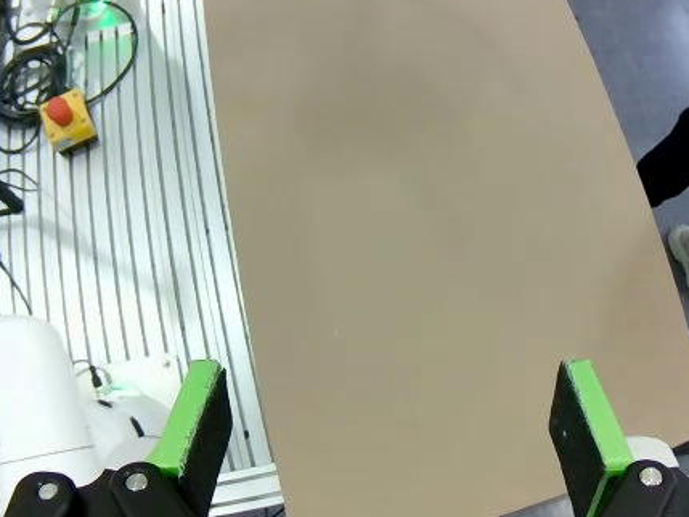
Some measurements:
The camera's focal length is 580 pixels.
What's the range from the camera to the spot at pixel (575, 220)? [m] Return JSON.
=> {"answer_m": 0.768}
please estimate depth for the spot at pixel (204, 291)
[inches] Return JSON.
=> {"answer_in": 33.3}
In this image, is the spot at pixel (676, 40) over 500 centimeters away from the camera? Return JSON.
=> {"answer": false}
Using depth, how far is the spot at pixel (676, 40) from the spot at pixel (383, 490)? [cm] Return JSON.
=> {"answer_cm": 221.2}
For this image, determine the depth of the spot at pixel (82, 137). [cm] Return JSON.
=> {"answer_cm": 85.4}
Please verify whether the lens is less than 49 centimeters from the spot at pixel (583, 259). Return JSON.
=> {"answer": false}
